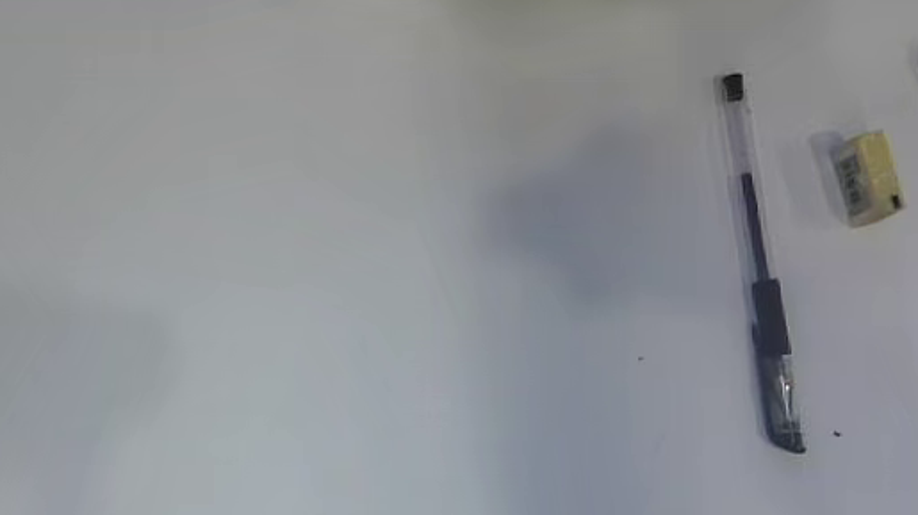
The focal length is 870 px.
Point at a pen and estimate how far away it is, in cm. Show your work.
Position in the image: (769, 323)
Endpoints: (734, 73), (786, 449)
Size in the image = √((786 - 734)² + (449 - 73)²) = 380 px
Physical size ≈ 14.9 cm
Distance from the camera = focal length × physical size / size in the image = 870 × 14.9 / 380 = 34.1 cm
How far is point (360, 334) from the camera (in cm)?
32.4
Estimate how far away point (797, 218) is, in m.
0.353
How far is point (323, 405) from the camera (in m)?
0.319
